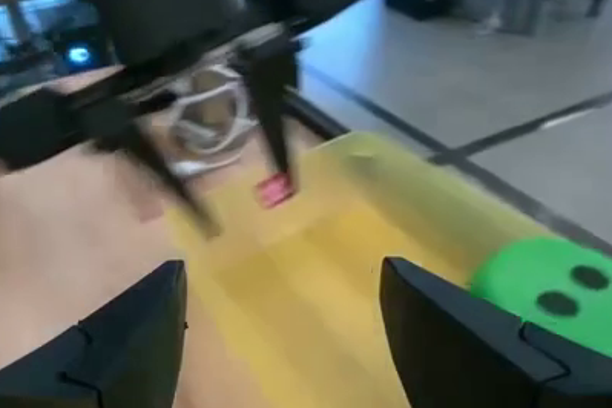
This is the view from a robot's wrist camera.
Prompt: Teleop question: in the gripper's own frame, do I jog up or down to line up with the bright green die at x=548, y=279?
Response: Shift down.

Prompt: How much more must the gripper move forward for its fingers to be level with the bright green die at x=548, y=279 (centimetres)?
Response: The bright green die at x=548, y=279: 12 cm.

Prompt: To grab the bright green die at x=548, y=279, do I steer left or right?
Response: Right!

